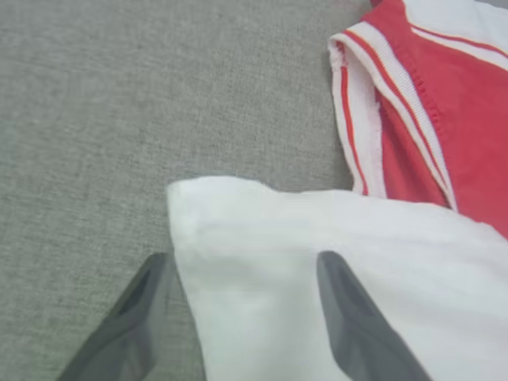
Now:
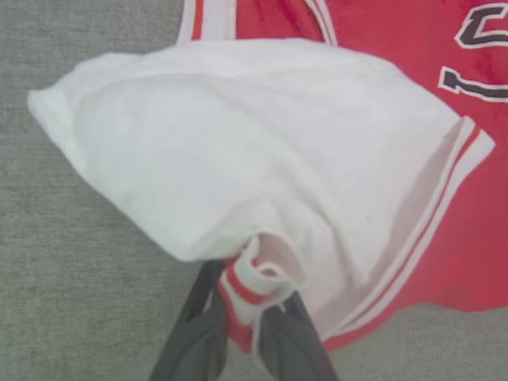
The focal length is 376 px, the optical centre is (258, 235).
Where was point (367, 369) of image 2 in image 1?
out of view
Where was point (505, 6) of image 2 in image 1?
out of view
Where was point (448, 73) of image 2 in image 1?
out of view
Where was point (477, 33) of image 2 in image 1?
out of view
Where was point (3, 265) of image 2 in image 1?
out of view
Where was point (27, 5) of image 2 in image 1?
[178, 146]
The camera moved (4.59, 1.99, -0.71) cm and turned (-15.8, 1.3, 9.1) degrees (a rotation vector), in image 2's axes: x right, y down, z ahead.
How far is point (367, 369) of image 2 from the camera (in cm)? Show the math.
In image 1: out of view, so can't triangulate
Depth ≈ 16.7 cm
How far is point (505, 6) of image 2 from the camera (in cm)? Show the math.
In image 1: out of view, so can't triangulate
Depth ≈ 18.9 cm
